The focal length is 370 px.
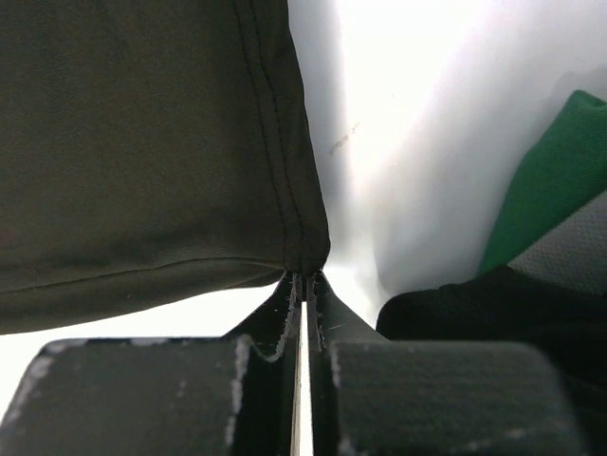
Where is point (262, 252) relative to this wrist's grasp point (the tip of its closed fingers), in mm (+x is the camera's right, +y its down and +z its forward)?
(-17, -8, 1)

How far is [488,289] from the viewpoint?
0.123 metres

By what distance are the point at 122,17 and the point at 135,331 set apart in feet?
0.476

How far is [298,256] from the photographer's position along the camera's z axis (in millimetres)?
150

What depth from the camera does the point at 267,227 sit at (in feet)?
0.479

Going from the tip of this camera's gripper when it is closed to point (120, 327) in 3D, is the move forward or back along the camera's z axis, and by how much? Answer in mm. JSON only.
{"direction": "forward", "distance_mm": 41}

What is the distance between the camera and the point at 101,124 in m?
0.128

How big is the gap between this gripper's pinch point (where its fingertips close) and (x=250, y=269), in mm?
25

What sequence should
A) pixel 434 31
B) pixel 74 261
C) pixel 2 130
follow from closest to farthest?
pixel 434 31
pixel 2 130
pixel 74 261

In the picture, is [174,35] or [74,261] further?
[74,261]

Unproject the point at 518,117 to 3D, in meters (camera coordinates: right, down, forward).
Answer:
(0.069, -0.037, 0.120)

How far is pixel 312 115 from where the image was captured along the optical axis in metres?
0.121

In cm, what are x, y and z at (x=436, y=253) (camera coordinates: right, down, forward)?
(5.3, 0.9, 15.3)

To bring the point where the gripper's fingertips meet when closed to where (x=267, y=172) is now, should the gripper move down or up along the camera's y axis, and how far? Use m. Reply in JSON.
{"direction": "up", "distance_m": 0.038}

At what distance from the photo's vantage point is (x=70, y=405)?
0.031 metres

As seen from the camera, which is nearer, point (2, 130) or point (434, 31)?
point (434, 31)

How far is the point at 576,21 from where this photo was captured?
0.104 metres

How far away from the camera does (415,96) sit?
4.60 inches

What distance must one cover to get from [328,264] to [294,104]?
0.068 metres

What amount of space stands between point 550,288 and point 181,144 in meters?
0.128

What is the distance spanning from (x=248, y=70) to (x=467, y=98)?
0.070m

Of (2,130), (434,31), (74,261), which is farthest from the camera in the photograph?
(74,261)

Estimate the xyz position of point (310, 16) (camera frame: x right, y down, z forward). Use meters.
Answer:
(0.001, -0.061, 0.105)

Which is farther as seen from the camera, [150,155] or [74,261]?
[74,261]

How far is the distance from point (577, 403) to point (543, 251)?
0.046 metres

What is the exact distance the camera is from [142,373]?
3.2 centimetres
